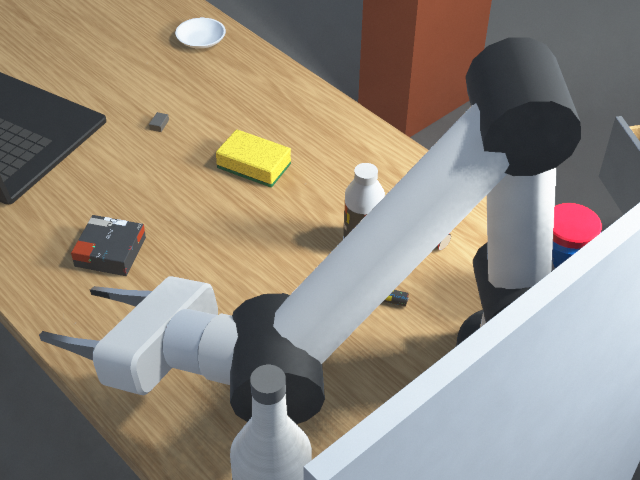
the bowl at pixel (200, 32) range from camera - 1.7 metres
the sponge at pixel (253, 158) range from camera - 1.5 metres
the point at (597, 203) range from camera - 2.6 metres
